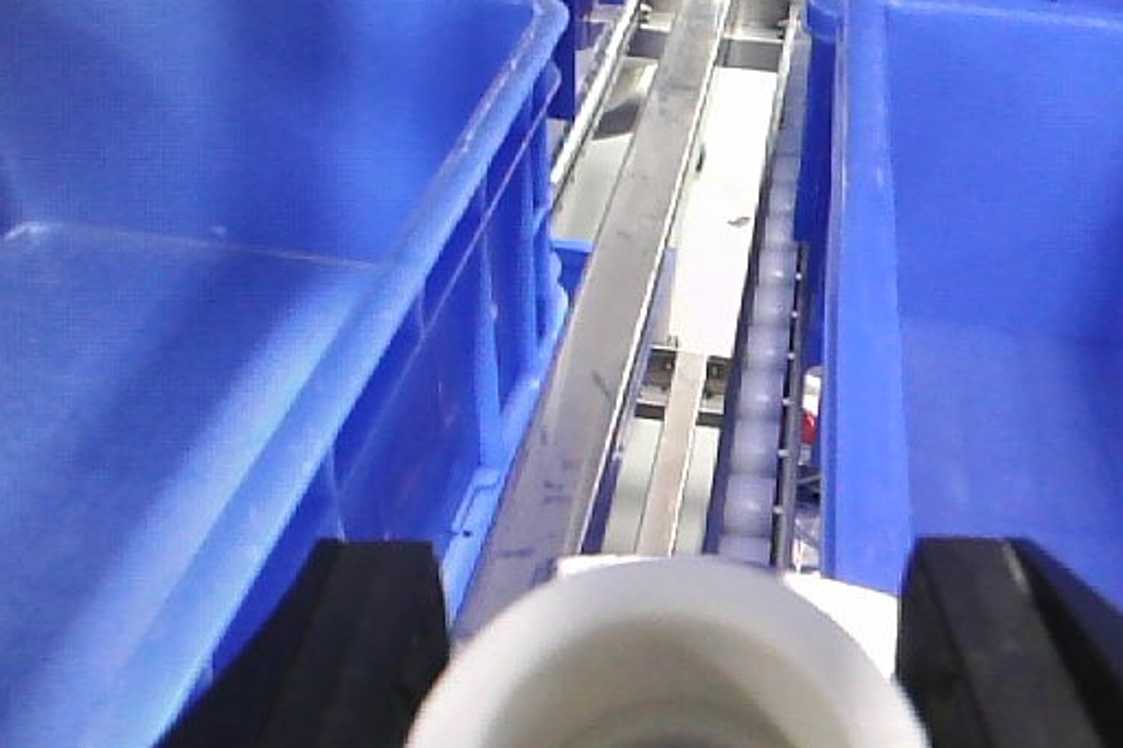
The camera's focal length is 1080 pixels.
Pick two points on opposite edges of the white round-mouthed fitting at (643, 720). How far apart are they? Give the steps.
True span ≈ 4.0 cm
Edges: (417, 720), (915, 720)
Apparent span = 915 - 417 = 498 px
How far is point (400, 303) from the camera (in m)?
0.32
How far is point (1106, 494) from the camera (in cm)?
48.8
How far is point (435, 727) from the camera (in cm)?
8.8
